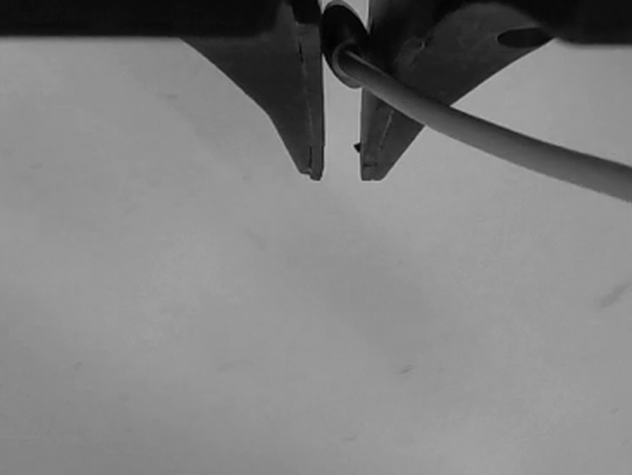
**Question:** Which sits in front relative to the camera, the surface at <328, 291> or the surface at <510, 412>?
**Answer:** the surface at <328, 291>

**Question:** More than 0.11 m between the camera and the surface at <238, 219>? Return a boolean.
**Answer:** true

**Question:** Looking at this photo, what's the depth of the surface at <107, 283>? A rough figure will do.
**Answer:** 0.24 m

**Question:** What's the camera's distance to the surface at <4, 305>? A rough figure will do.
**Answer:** 0.24 m

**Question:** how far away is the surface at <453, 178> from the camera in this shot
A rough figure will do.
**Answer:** 0.26 m

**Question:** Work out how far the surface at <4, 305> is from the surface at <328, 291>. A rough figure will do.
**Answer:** 0.12 m

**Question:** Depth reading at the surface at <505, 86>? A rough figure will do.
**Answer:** 0.25 m

